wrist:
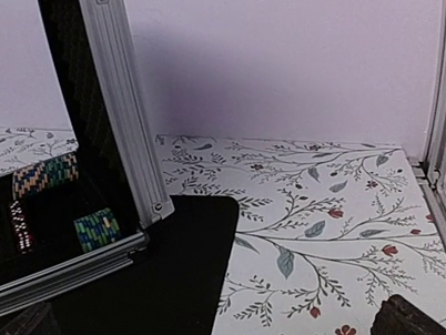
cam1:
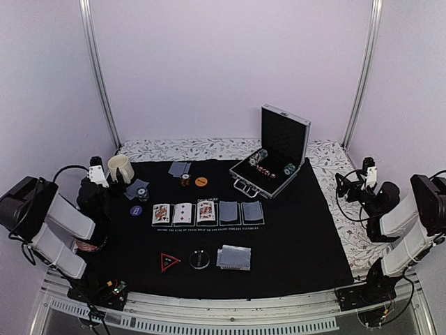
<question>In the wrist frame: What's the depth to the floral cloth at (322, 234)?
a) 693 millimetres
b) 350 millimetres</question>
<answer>b) 350 millimetres</answer>
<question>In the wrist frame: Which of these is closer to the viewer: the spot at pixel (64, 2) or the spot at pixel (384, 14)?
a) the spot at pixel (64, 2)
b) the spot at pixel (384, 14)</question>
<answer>a) the spot at pixel (64, 2)</answer>
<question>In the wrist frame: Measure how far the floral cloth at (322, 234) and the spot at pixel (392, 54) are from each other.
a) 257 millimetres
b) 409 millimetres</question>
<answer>a) 257 millimetres</answer>
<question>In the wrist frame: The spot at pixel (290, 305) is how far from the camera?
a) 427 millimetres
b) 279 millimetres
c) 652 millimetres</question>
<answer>b) 279 millimetres</answer>
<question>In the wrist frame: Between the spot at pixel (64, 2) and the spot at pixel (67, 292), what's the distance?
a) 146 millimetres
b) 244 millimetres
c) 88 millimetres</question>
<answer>b) 244 millimetres</answer>
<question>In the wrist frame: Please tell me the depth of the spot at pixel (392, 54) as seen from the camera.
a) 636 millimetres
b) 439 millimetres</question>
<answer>b) 439 millimetres</answer>
